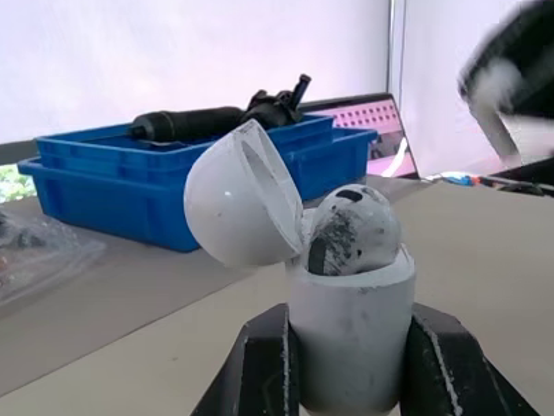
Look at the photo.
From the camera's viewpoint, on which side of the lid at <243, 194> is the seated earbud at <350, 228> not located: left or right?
left
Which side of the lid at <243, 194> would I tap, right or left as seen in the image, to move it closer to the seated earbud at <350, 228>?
left
